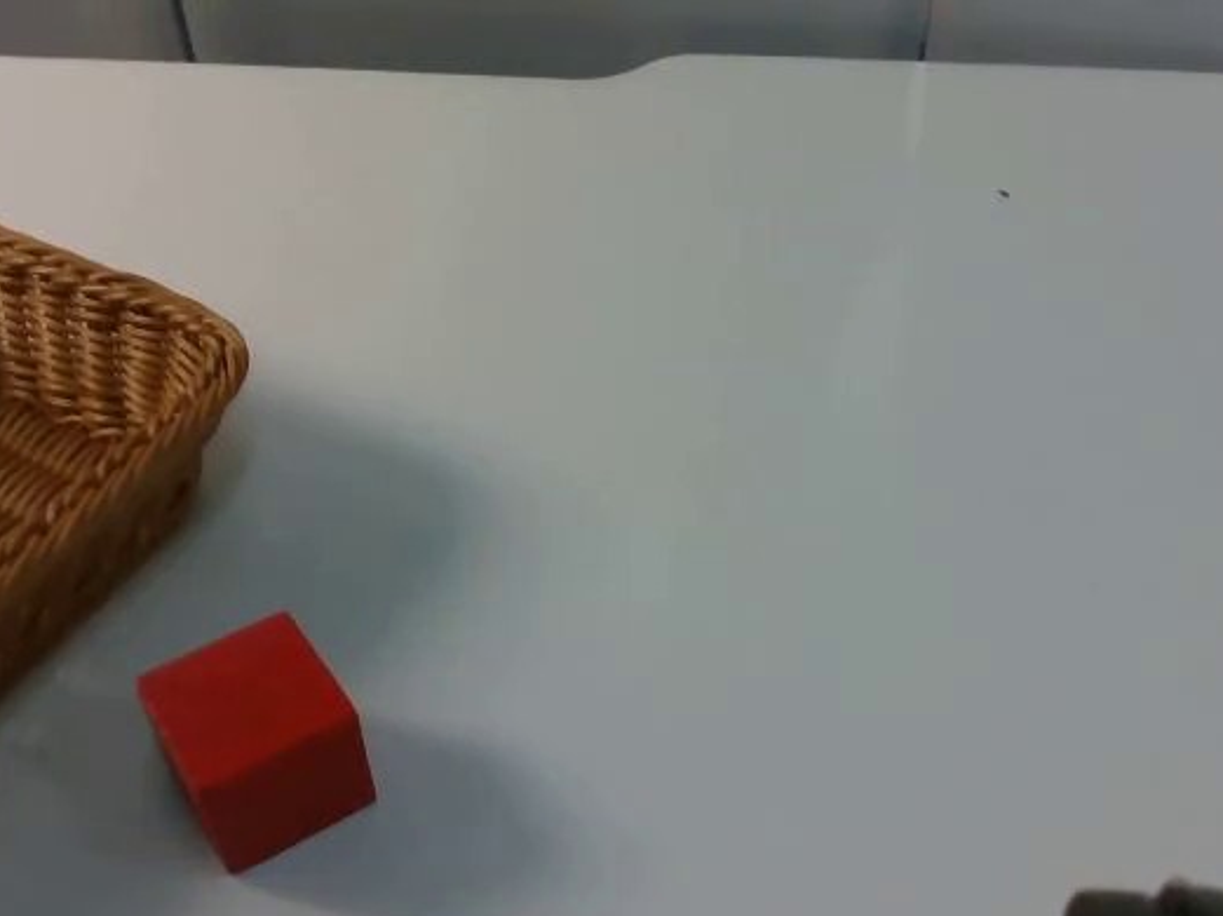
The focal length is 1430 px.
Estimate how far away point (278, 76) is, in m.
0.754
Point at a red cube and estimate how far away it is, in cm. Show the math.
Position in the image: (257, 726)
Edges: (216, 641), (311, 835)
Size in the image = √((311 − 216)² + (835 − 641)²) = 216 px
Real size ≈ 6.7 cm
Distance from the camera = focal length × real size ÷ size in the image = 1430 × 6.7 ÷ 216 = 44.4 cm
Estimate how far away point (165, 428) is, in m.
0.486
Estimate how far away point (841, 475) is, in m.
0.553
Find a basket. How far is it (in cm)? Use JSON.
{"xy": [48, 388], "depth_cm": 56.8}
